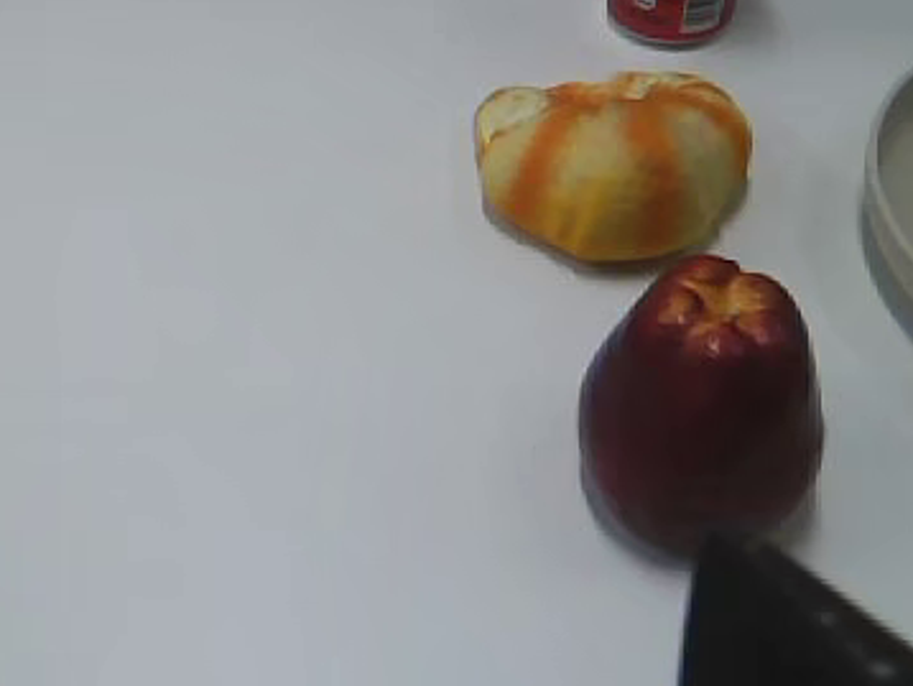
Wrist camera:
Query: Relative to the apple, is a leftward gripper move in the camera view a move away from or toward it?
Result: Away from
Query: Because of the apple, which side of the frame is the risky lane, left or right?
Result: Right
